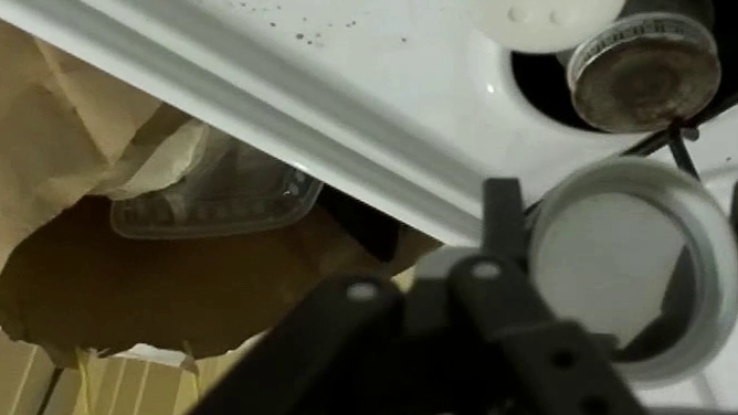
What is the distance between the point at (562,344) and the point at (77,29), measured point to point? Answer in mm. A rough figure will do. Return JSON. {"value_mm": 248}
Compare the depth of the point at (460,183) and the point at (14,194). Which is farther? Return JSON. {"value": "point at (14,194)"}
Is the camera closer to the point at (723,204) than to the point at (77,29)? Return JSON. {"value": false}
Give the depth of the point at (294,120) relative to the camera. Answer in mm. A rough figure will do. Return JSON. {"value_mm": 344}
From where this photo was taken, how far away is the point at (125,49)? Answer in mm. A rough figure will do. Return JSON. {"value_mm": 306}
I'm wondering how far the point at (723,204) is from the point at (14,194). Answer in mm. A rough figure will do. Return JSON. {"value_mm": 383}
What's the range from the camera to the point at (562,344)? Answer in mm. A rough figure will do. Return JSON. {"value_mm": 98}
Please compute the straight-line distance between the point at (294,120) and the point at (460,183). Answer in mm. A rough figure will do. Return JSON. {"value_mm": 89}
